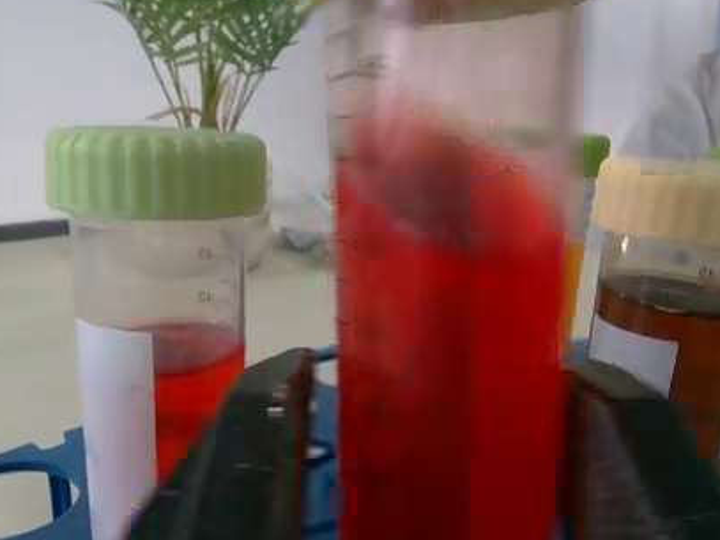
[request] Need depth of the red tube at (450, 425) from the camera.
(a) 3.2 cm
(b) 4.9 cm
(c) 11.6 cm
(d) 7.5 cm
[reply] d
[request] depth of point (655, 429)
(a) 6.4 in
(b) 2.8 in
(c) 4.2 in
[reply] b
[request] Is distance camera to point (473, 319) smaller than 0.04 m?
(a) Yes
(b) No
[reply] b
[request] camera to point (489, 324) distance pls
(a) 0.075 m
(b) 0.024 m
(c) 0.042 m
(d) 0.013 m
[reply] a
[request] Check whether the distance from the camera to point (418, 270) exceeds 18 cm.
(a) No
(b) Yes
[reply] a
